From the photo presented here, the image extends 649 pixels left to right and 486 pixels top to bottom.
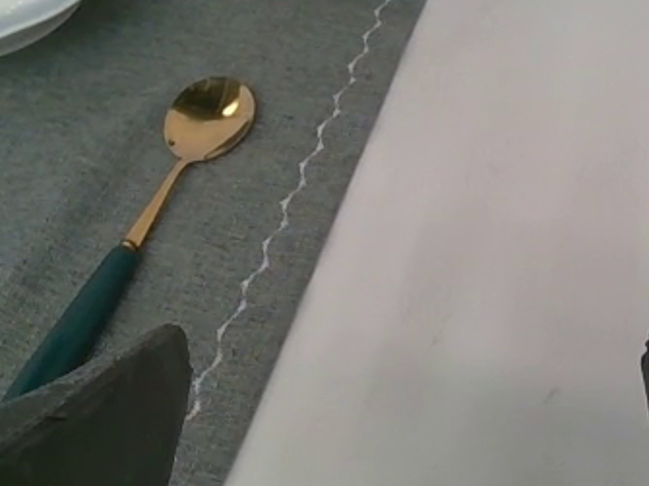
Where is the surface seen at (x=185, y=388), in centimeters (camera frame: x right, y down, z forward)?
(-2.6, 2.8, 15.0)

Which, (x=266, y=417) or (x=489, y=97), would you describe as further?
(x=489, y=97)

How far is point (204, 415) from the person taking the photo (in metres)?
0.27

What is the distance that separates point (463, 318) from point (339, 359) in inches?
1.92

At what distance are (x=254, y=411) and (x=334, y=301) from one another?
52 mm

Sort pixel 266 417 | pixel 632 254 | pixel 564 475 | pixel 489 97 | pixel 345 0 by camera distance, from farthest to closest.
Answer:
pixel 345 0 > pixel 489 97 > pixel 632 254 > pixel 266 417 > pixel 564 475

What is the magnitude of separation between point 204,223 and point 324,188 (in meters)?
0.05

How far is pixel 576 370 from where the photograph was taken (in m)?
0.26

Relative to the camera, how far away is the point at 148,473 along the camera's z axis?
0.13 meters

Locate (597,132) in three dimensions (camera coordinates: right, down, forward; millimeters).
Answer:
(123, -50, 329)

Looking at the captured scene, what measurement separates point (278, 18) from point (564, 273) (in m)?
0.21

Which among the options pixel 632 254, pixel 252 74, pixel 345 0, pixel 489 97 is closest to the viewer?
pixel 632 254

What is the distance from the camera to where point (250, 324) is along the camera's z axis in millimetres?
290

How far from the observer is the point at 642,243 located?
0.953 feet

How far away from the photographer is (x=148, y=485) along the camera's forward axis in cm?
12.9

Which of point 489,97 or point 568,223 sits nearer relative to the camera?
point 568,223

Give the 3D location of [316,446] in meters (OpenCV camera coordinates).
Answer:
(-0.002, 0.069, 0.258)

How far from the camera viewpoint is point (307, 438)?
26.0 centimetres

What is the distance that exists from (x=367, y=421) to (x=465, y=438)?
1.36 inches

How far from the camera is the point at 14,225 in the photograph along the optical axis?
33.4cm

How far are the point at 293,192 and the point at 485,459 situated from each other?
0.462ft

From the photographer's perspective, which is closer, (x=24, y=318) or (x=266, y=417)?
(x=266, y=417)

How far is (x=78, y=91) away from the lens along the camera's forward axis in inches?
15.15
